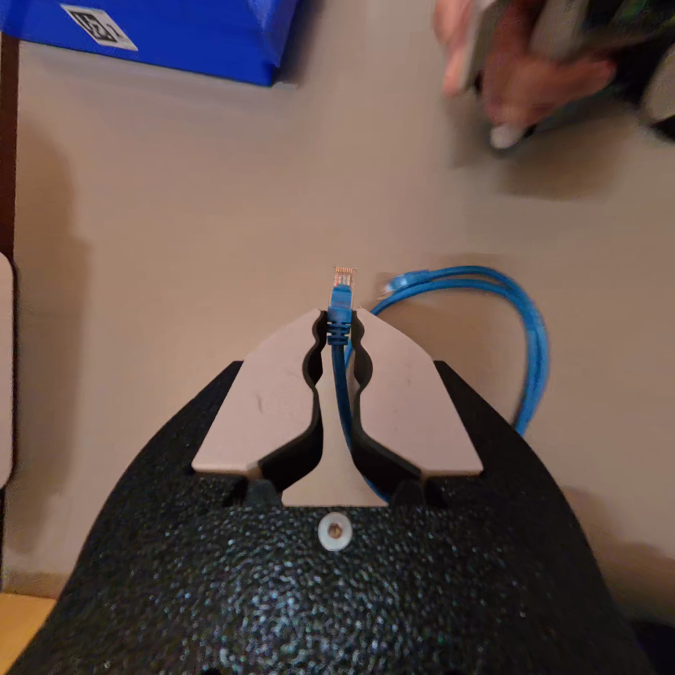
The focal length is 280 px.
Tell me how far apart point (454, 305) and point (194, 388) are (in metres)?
0.224

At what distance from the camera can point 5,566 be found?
10.20 inches

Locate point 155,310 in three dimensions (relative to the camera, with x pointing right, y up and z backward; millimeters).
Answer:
(-159, 24, -247)

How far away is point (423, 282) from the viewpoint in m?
0.216

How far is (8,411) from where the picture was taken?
0.842 ft

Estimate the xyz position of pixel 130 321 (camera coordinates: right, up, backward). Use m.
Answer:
(-0.182, 0.014, -0.249)

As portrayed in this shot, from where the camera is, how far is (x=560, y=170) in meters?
0.210

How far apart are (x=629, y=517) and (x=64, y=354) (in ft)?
1.549

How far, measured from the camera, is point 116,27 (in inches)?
8.46

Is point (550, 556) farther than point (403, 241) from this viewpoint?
No

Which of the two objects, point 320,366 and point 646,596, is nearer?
point 320,366

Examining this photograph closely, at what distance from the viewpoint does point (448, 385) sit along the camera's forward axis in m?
0.085

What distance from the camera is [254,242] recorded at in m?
0.237

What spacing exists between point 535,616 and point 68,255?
366 millimetres

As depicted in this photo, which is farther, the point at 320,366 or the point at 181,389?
the point at 181,389

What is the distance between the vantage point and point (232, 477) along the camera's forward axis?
6.1 centimetres

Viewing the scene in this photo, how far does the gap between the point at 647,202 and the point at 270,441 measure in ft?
0.983
